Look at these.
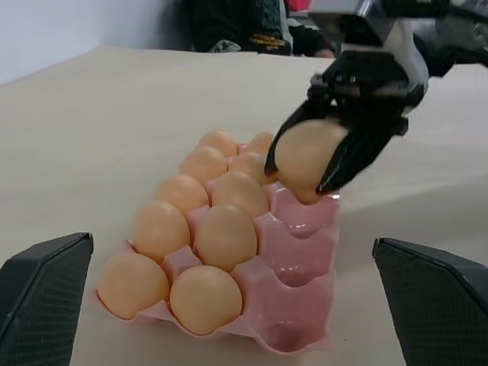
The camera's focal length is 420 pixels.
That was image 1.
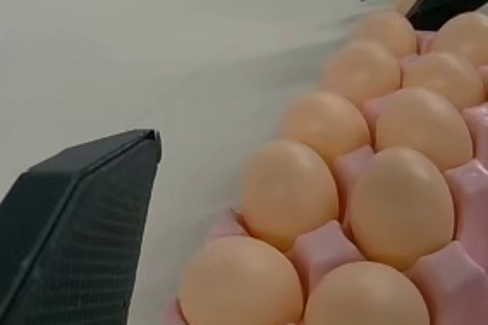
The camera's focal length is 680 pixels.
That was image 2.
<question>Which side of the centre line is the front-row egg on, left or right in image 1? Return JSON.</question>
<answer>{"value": "left"}</answer>
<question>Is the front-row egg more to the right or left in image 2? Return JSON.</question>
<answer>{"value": "right"}</answer>
